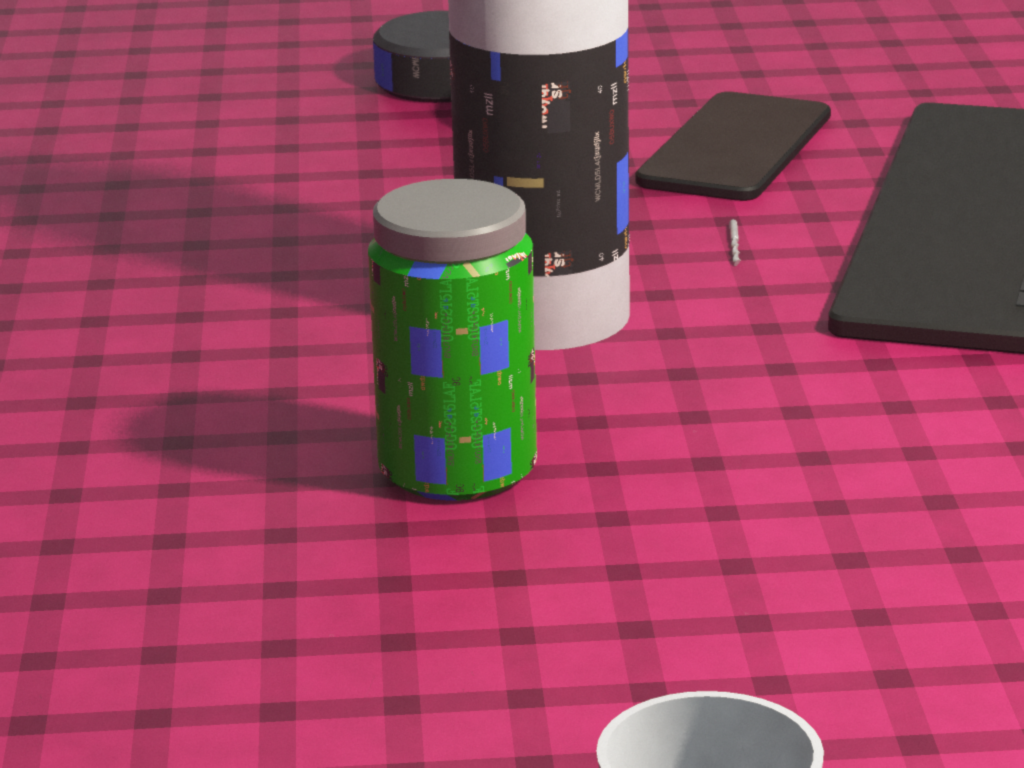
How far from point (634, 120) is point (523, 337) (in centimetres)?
49.1

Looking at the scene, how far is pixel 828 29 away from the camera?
1.868 meters

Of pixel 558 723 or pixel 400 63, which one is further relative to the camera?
pixel 400 63

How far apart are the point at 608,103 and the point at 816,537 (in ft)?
0.865

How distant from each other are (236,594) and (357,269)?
0.353 meters

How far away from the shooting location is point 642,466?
4.260 feet

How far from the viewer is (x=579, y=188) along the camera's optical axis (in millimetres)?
1384

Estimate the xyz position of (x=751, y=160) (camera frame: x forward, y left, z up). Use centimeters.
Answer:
(162.8, -13.8, 12.9)

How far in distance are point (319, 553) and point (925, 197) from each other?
19.17 inches

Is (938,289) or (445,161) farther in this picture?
(445,161)

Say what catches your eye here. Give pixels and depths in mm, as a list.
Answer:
- jar [453,338]: 1231 mm

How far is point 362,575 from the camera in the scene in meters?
1.211

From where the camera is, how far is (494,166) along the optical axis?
4.534 feet

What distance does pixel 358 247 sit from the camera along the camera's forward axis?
154.4 centimetres

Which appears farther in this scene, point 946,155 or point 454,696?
point 946,155

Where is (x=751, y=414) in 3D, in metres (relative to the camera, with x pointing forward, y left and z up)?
(1.345, -0.114, -0.014)

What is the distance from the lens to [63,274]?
151.9cm

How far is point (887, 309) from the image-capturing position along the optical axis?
4.671ft
